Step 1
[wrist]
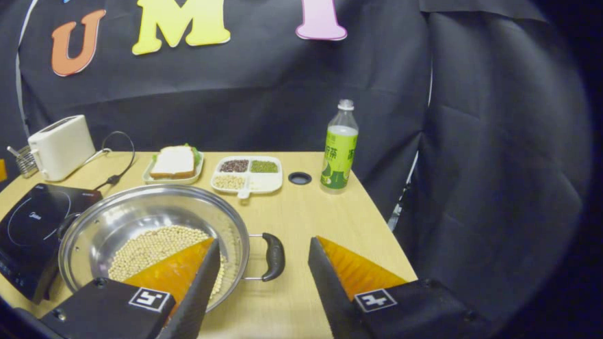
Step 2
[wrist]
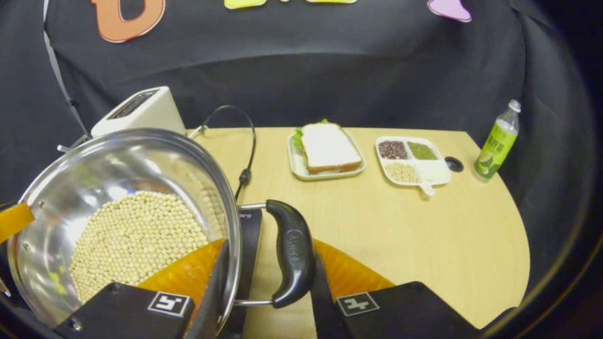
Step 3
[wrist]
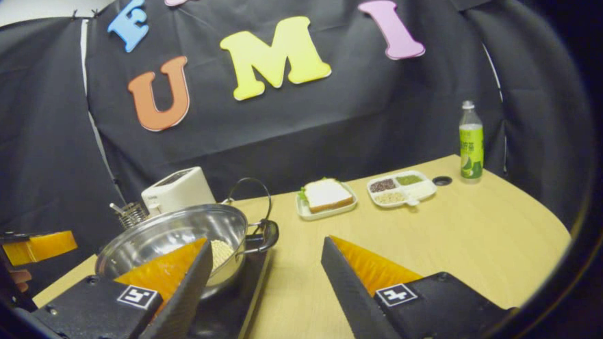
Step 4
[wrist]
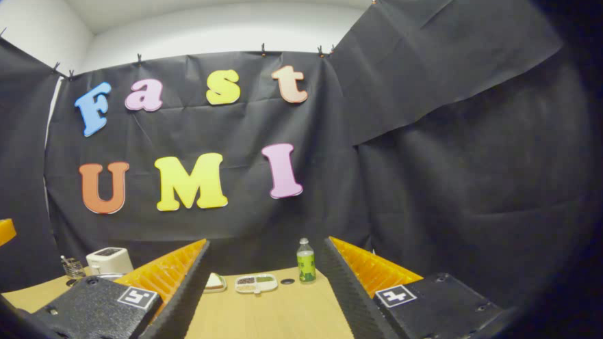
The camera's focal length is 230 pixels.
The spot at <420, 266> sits 81.0 cm from the camera.
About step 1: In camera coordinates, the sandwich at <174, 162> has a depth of 48.9 cm.
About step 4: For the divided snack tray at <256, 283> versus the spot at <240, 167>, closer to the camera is the divided snack tray at <256, 283>.
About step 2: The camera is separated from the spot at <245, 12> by 45.0 cm.
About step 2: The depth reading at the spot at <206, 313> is 6.6 cm.
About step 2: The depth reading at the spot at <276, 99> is 64.9 cm.
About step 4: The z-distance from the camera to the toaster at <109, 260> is 54.3 cm.
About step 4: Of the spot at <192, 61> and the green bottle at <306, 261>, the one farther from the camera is the spot at <192, 61>.
